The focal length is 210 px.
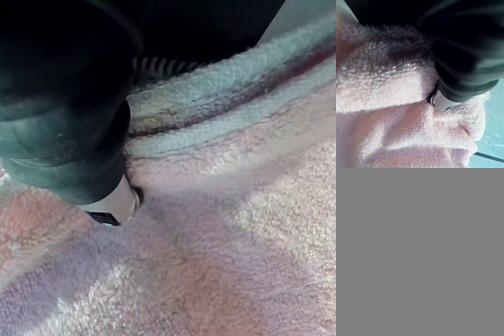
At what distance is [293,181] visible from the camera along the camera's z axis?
11.9 cm

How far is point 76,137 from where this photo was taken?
0.07m

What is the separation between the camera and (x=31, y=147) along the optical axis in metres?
0.07

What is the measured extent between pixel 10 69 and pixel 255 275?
0.433 feet

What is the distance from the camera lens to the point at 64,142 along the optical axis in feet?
0.22

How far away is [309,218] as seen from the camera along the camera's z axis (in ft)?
0.39

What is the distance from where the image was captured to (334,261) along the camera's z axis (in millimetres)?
117

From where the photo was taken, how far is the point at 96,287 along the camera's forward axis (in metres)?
0.10

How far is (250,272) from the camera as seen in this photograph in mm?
114

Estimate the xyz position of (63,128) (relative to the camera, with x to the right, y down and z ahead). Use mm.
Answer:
(-31, -12, 63)

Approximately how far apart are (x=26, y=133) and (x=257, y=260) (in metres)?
0.12

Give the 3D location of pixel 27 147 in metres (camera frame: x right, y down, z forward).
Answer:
(-0.044, -0.006, 0.065)

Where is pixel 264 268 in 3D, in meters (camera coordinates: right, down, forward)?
(0.052, 0.054, 0.115)

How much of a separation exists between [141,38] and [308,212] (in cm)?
11.9

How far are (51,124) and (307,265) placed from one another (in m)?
0.14

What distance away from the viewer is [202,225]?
11.6 centimetres
